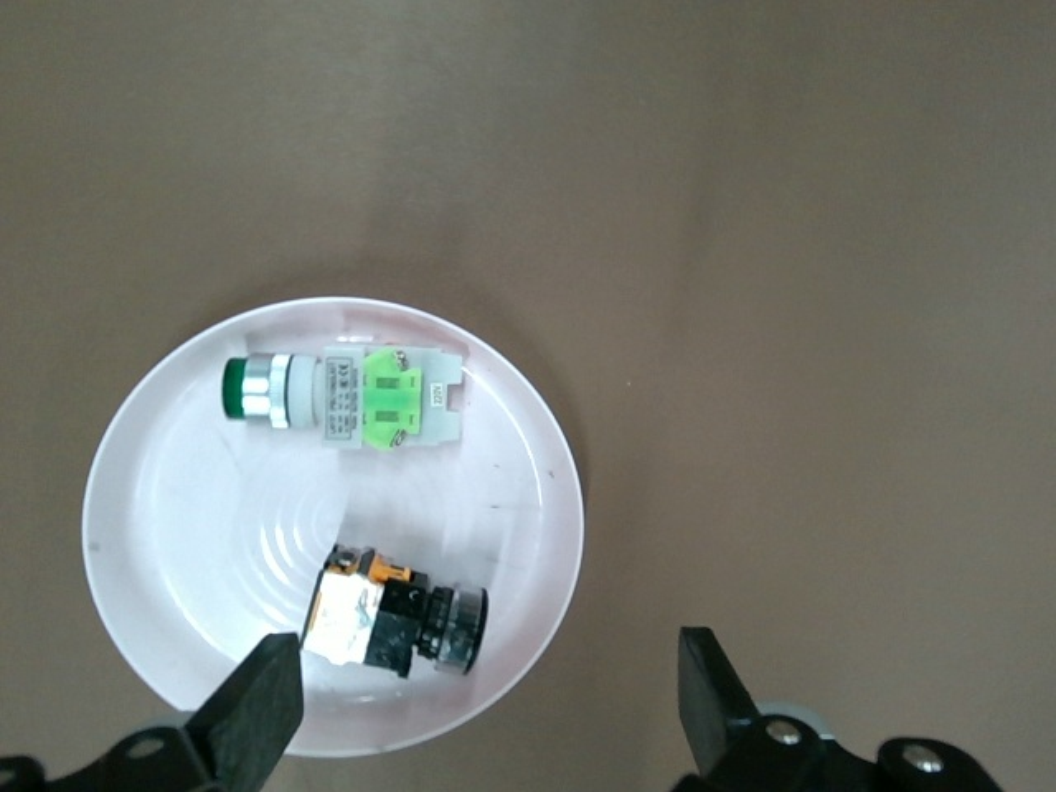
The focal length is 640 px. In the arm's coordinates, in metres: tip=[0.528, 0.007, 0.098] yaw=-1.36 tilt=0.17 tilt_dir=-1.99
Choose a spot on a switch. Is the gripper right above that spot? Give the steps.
Switch: pixel (396, 621)
Going straight down, the gripper lands at: (473, 506)
Gap right in the image: about -0.032 m
Gap up in the image: about -0.034 m
Image right, in the arm's axes = (cos(yaw), sin(yaw)) = (cos(-1.36), sin(-1.36)) = (0.209, -0.978)
Image up, in the arm's axes = (-sin(yaw), cos(yaw)) = (0.978, 0.209)
Move = gap right * image right + gap up * image up = -0.032 * (0.209, -0.978) + (-0.034) * (0.978, 0.209) = (-0.040, 0.024) m
New position = tip + move = (0.528, 0.007) + (-0.040, 0.024) = (0.488, 0.031) m
Length of the move = sqrt((-0.040)^2 + 0.024^2) = 0.047 m
Lined up (within 0.02 m)? 0.047 >= 0.02, so no
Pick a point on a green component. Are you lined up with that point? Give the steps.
Green component: pixel (355, 398)
Going straight down, the gripper lands at: (473, 506)
Gap right in the image: about -0.040 m
Gap up in the image: about 0.053 m
Image right, in the arm's axes = (cos(yaw), sin(yaw)) = (cos(-1.36), sin(-1.36)) = (0.209, -0.978)
Image up, in the arm's axes = (-sin(yaw), cos(yaw)) = (0.978, 0.209)
Move = gap right * image right + gap up * image up = -0.040 * (0.209, -0.978) + 0.053 * (0.978, 0.209) = (0.043, 0.050) m
New position = tip + move = (0.528, 0.007) + (0.043, 0.050) = (0.571, 0.057) m
Length of the move = sqrt(0.043^2 + 0.050^2) = 0.066 m
Lined up (within 0.02 m)? 0.066 >= 0.02, so no
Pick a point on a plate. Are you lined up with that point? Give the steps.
Plate: pixel (183, 528)
Going straight down, the gripper lands at: (473, 506)
Gap right in the image: about -0.114 m
Gap up in the image: about 0.000 m
Image right, in the arm's axes = (cos(yaw), sin(yaw)) = (cos(-1.36), sin(-1.36)) = (0.209, -0.978)
Image up, in the arm's axes = (-sin(yaw), cos(yaw)) = (0.978, 0.209)
Move = gap right * image right + gap up * image up = -0.114 * (0.209, -0.978) + 0.000 * (0.978, 0.209) = (-0.024, 0.111) m
New position = tip + move = (0.528, 0.007) + (-0.024, 0.111) = (0.504, 0.118) m
Length of the move = sqrt((-0.024)^2 + 0.111^2) = 0.114 m
Lined up (within 0.02 m)? 0.114 >= 0.02, so no
